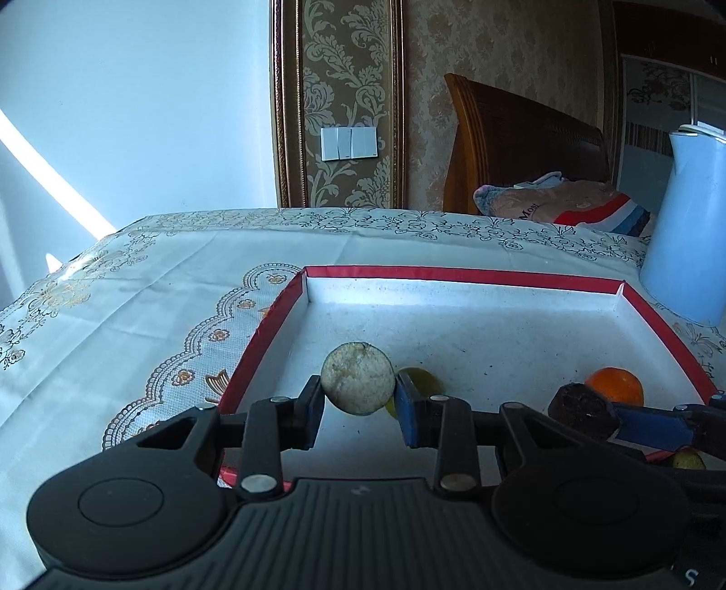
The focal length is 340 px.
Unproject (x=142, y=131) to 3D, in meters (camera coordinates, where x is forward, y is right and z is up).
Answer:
(0.606, -0.510, 0.401)

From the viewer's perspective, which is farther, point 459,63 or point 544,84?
point 544,84

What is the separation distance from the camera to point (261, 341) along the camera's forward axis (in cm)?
20.9

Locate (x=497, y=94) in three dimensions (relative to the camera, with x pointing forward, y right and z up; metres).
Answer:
(1.087, 0.552, 0.827)

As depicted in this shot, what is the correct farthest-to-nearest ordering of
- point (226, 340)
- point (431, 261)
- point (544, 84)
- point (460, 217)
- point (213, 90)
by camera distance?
point (544, 84) > point (213, 90) > point (460, 217) > point (431, 261) > point (226, 340)

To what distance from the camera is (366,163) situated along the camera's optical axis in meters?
0.91

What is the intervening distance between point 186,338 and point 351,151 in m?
0.76

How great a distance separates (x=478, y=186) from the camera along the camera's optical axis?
3.479 ft

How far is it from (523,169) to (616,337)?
3.997 ft

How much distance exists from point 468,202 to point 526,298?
36.37 inches

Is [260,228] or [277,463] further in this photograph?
[260,228]

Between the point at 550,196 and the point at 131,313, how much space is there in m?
1.26

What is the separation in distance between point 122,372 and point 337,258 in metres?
0.26

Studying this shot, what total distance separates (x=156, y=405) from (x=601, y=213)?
1540 millimetres

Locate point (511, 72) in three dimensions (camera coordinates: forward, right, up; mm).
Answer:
(1153, 684, 1026)

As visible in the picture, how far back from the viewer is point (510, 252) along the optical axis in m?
0.41

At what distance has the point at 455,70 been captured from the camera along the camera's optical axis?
99.6 centimetres

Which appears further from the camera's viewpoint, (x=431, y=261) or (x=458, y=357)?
(x=431, y=261)

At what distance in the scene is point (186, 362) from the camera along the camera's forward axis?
0.23m

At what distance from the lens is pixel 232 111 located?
68.8cm

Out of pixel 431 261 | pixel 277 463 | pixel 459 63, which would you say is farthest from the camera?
pixel 459 63

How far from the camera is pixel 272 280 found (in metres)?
0.34

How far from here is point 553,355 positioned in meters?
0.23
